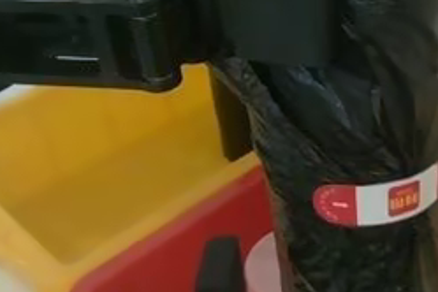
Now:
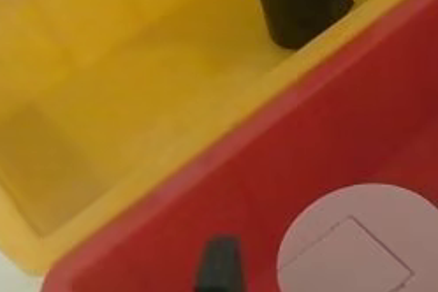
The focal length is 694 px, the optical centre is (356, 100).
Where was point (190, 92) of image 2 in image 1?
[157, 195]
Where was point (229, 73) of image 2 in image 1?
[189, 181]
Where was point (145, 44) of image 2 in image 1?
[119, 160]
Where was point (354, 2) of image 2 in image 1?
hidden
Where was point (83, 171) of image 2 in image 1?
[67, 252]
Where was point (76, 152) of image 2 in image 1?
[61, 238]
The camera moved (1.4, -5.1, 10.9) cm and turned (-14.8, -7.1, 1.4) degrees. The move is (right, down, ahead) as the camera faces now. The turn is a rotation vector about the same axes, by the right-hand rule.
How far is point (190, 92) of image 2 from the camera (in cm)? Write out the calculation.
In image 1: (157, 195)
Lens distortion: small
Corrected for the turn = (157, 195) rotated by (14.8, 7.1, -1.4) degrees = (248, 18)
Shift in y = 18 − 92 = -74 px
Pixels from centre = 18 − 100 = -82 px
Depth = (focal length × move down − pixels from centre × move ahead) ÷ shift = (694 × (-5.1) − (-82) × 10.9) ÷ (-74) = (-3539.4 − (-893.8)) ÷ (-74) = -2645.6 ÷ (-74) = 35.8 cm
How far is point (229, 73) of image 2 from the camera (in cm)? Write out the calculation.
In image 1: (189, 181)
Lens distortion: small
Corrected for the turn = (189, 181) rotated by (14.8, 7.1, -1.4) degrees = (278, 4)
Shift in y = 4 − 73 = -69 px
Pixels from centre = 4 − 100 = -96 px
Depth = (focal length × move down − pixels from centre × move ahead) ÷ shift = (694 × (-5.1) − (-96) × 10.9) ÷ (-69) = (-3539.4 − (-1046.4)) ÷ (-69) = -2493 ÷ (-69) = 36.1 cm
